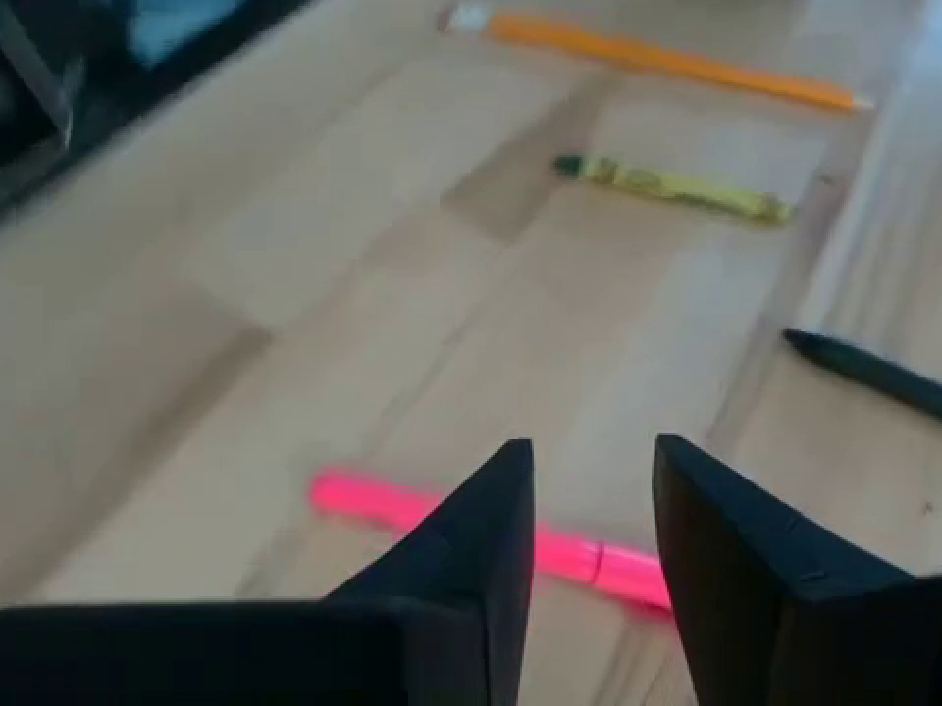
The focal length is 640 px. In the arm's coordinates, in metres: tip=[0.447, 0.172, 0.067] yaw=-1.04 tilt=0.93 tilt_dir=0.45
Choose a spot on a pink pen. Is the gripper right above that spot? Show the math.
Pink pen: at (617, 569)
Where the gripper would land: (539, 569)
Error right in the image ~ 0.020 m
Error up in the image ~ 0.000 m
Image right, in the arm's axes = (cos(yaw), sin(yaw)) = (cos(-1.04), sin(-1.04)) = (0.506, -0.862)
Image up, in the arm's axes = (-sin(yaw), cos(yaw)) = (0.862, 0.506)
Move = error right * image right + error up * image up = 0.020 * (0.506, -0.862) + 0.000 * (0.862, 0.506) = (0.010, -0.017) m
Goal = tip + move = (0.447, 0.172) + (0.010, -0.017) = (0.457, 0.155) m
Length of the move = sqrt(0.010**2 + (-0.017)**2) = 0.01972 m
Lined up (within 0.02 m)? 0.01972 < 0.02, so yes
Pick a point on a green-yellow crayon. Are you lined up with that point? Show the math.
Green-yellow crayon: at (668, 187)
Where the gripper would land: (539, 569)
Error right in the image ~ 0.046 m
Error up in the image ~ 0.133 m
Image right, in the arm's axes = (cos(yaw), sin(yaw)) = (cos(-1.04), sin(-1.04)) = (0.506, -0.862)
Image up, in the arm's axes = (-sin(yaw), cos(yaw)) = (0.862, 0.506)
Move = error right * image right + error up * image up = 0.046 * (0.506, -0.862) + 0.133 * (0.862, 0.506) = (0.138, 0.028) m
Goal = tip + move = (0.447, 0.172) + (0.138, 0.028) = (0.585, 0.200) m
Length of the move = sqrt(0.138**2 + 0.028**2) = 0.141 m
Lined up (within 0.02 m)? 0.141 >= 0.02, so no
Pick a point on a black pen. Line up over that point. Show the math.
Black pen: at (838, 355)
Where the gripper would land: (539, 569)
Error right in the image ~ 0.096 m
Error up in the image ~ 0.067 m
Image right, in the arm's axes = (cos(yaw), sin(yaw)) = (cos(-1.04), sin(-1.04)) = (0.506, -0.862)
Image up, in the arm's axes = (-sin(yaw), cos(yaw)) = (0.862, 0.506)
Move = error right * image right + error up * image up = 0.096 * (0.506, -0.862) + 0.067 * (0.862, 0.506) = (0.106, -0.049) m
Goal = tip + move = (0.447, 0.172) + (0.106, -0.049) = (0.553, 0.123) m
Length of the move = sqrt(0.106**2 + (-0.049)**2) = 0.117 m
Lined up before the move (within 0.02 m)? 0.117 >= 0.02, so no
